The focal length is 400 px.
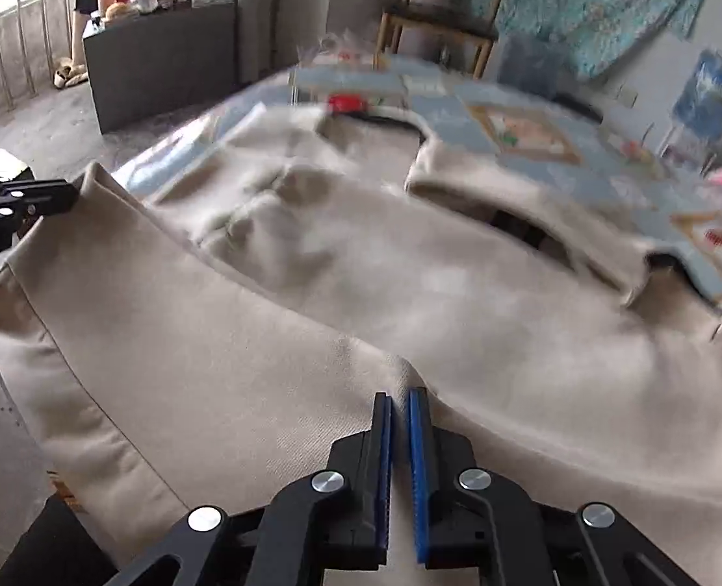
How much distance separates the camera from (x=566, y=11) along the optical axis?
4.335 feet

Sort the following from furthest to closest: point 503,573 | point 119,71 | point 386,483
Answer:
point 119,71
point 386,483
point 503,573

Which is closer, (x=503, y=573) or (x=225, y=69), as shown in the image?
(x=503, y=573)

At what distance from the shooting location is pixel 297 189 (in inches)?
10.75

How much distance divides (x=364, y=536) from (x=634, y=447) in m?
0.19

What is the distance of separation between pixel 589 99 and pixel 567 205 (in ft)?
5.89

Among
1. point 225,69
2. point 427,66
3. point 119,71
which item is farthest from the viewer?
point 225,69

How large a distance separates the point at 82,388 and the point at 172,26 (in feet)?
4.68

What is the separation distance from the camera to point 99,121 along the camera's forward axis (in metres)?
1.15

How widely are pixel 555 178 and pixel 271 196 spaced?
298 mm

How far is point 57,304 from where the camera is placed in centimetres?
18.2

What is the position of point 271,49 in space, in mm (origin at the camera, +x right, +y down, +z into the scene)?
(-437, -1124, 1577)

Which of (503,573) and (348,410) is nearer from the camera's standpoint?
(503,573)

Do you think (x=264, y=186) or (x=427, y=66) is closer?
(x=264, y=186)

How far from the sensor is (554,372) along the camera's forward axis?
206 mm

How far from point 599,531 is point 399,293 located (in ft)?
0.61

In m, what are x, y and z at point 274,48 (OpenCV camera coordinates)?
(-0.431, -1.156, 1.613)

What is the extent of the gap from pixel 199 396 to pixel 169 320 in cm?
4.6

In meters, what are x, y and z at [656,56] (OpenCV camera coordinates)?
(1.308, -1.117, 1.214)

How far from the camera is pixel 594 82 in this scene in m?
1.47

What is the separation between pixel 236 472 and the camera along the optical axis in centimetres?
13.4

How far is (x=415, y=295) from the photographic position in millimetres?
235

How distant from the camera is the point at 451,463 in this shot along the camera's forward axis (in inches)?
3.34
